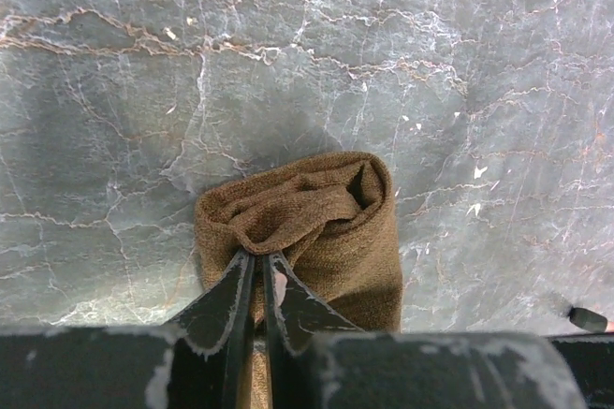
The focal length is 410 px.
Q1. The brown cloth napkin located at (310, 209) sits on which side of the fingers, left or right? Reply in plain English.
A1. Looks like right.

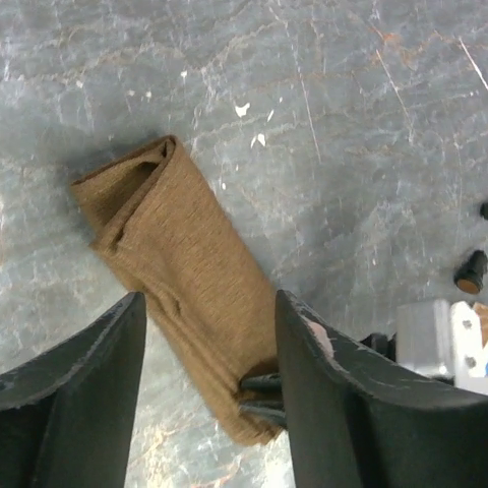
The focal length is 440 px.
Q2. The cloth located at (170, 246) sits on which side of the fingers, left or right? Reply in plain English.
A2. Looks like left.

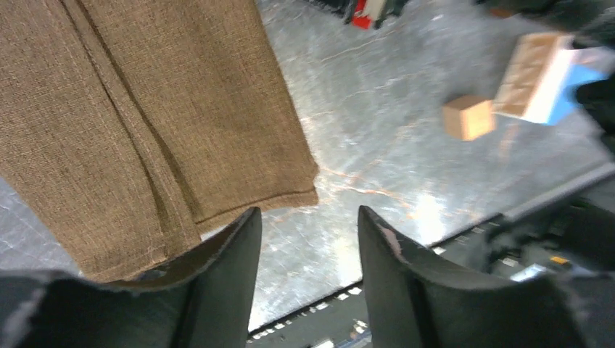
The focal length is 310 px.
Q3. The block located at (468, 115) sits on which side of the fingers, left or right? Reply in plain English.
A3. Looks like right.

